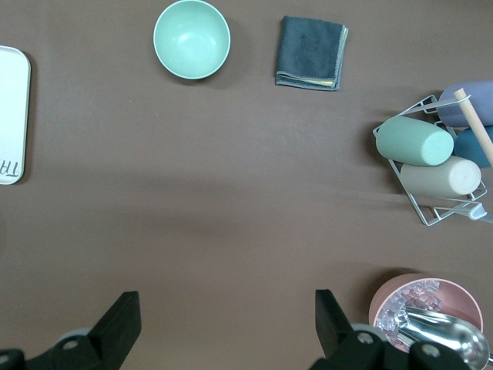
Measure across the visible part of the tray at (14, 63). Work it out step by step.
Physical size: about 25.8 cm
Edge pixels: (15, 48), (15, 182)
Apparent size = 182 - 48 = 134 px
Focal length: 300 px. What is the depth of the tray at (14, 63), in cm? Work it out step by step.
Distance = focal length * physical size / apparent size = 300 * 25.8 / 134 = 57.8 cm
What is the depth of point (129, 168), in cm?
59.9
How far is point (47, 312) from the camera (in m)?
0.635
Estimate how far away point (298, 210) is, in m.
0.607
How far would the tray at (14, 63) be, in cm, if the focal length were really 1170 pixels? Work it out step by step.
Distance = focal length * physical size / apparent size = 1170 * 25.8 / 134 = 225.3 cm
